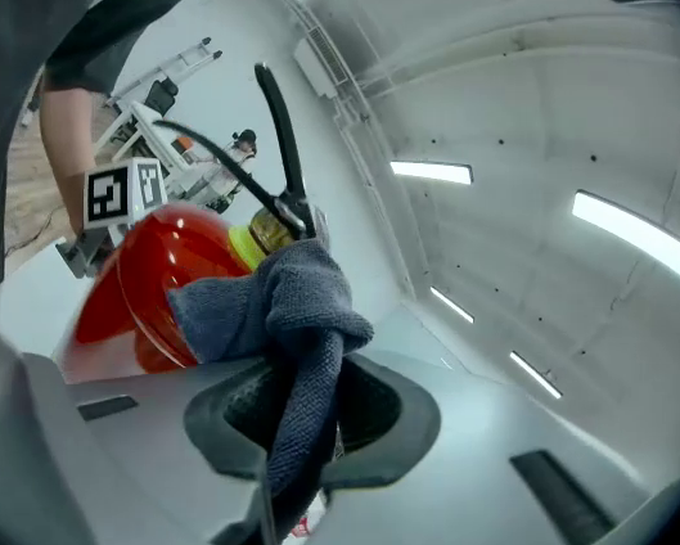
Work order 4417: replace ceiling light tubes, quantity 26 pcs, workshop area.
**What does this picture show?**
A gripper holds a grey-blue cloth against a shiny red object with a yellow collar and black handles, in a white room with strip lights on the ceiling.

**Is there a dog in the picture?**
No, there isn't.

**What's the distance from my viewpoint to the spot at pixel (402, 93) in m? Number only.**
2.15

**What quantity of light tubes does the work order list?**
26 pcs

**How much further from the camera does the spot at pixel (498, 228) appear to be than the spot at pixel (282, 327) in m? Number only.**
2.62

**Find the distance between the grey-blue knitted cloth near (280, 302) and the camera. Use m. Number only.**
0.09

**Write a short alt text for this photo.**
Wrist-camera view of a gripper holding a cloth beside a red fire extinguisher-like object.

